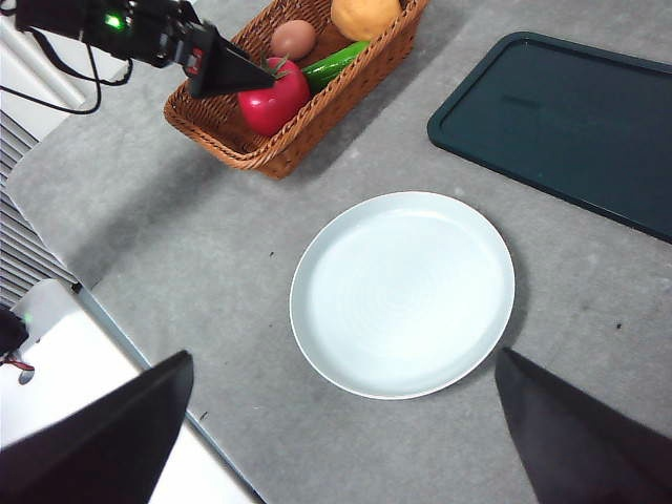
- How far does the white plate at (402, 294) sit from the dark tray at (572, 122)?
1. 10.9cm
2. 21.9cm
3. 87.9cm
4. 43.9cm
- 2
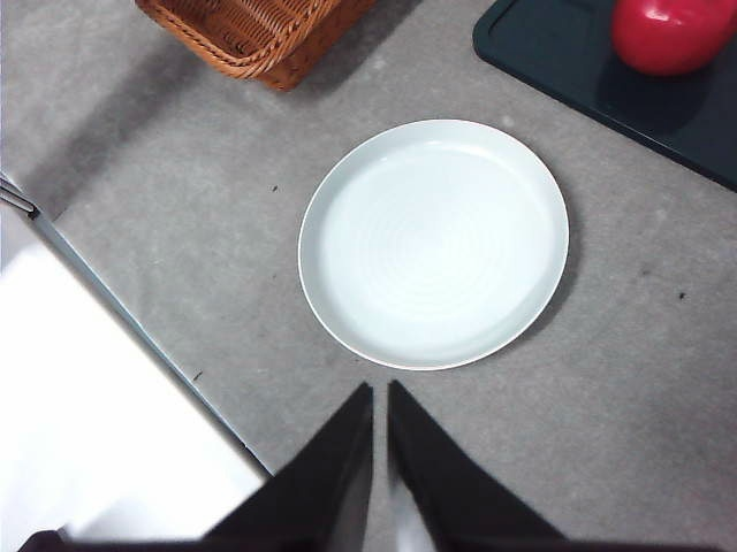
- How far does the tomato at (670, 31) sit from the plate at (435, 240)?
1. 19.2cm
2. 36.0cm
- 1
